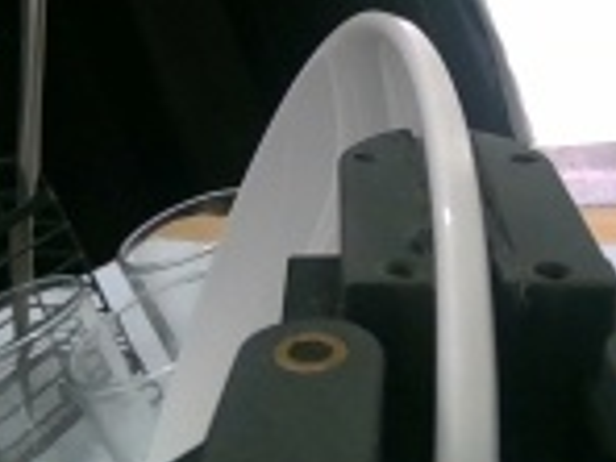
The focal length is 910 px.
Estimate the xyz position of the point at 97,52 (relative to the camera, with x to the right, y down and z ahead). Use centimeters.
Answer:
(-35.1, -30.2, 152.2)

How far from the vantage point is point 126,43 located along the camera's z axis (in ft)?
5.120

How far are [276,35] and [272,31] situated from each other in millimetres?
11

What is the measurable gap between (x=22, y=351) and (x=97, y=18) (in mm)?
1288

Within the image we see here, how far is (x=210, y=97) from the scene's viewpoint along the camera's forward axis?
1.694 metres

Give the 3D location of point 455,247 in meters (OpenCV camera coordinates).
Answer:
(0.013, 0.001, 0.082)

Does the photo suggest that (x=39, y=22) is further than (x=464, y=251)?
Yes

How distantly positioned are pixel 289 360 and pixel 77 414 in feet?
0.909

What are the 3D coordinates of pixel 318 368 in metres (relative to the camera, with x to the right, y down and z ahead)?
(0.001, 0.011, 0.071)

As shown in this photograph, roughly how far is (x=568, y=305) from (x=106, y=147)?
59.91 inches

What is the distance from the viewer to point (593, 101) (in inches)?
76.91

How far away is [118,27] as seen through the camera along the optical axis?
1.550 metres

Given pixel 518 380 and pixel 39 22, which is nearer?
pixel 518 380

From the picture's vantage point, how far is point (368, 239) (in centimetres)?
8.7

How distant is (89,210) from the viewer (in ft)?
5.040

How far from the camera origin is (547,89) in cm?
201.0

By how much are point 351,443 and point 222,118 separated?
1681 mm

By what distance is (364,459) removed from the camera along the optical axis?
62 mm

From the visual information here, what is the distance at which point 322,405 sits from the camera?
2.64 inches

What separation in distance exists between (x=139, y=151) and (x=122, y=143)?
0.037 metres
